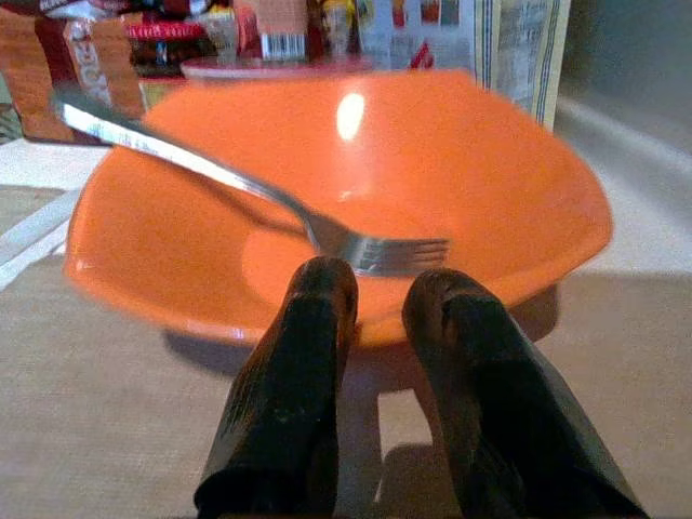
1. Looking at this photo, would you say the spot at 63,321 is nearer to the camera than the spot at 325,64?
Yes
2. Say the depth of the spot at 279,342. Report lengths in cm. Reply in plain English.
6.7 cm.
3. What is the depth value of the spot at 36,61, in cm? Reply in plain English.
The camera is 39.6 cm from the spot at 36,61.
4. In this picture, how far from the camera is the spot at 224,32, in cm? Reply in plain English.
Close to 36.6 cm.
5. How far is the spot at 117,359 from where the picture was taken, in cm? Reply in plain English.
It's about 16.2 cm away.
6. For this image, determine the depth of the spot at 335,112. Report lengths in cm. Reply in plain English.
25.3 cm from the camera.
